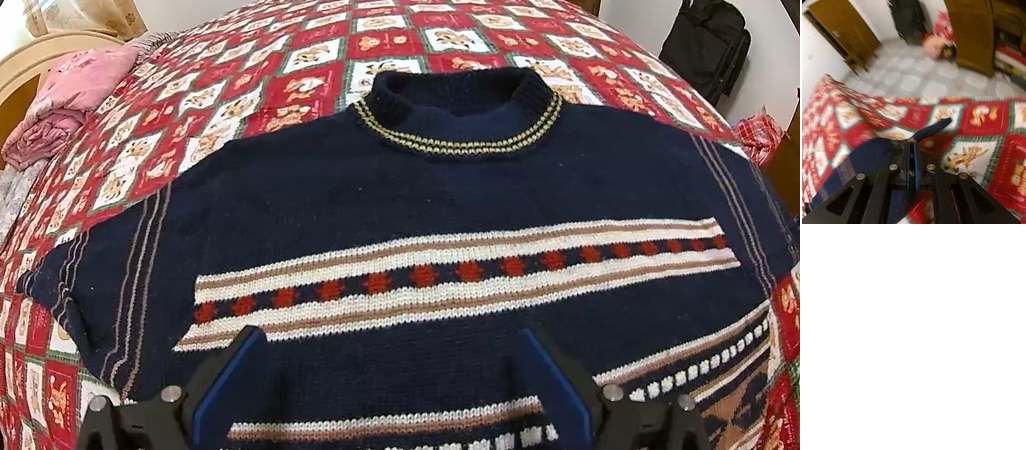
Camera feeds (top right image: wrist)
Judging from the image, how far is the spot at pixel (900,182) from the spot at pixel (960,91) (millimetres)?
857 millimetres

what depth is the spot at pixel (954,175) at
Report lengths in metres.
0.068 metres

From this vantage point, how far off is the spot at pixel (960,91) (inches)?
31.2 inches

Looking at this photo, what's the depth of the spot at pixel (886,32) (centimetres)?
160.6 centimetres

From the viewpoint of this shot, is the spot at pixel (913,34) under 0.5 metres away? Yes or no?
no

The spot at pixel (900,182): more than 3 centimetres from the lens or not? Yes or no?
yes

